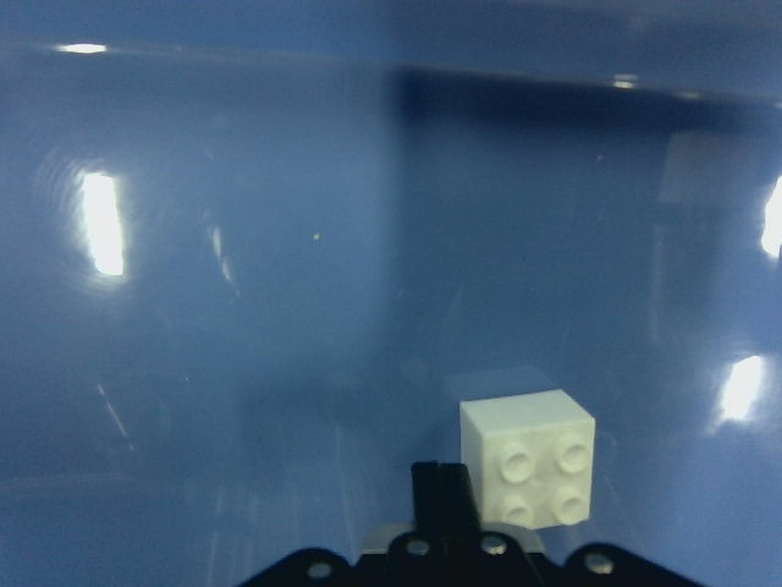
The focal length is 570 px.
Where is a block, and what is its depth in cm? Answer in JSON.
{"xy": [528, 445], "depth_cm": 14.9}
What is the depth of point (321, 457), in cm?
16.2
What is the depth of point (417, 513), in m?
0.130
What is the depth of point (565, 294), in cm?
16.4
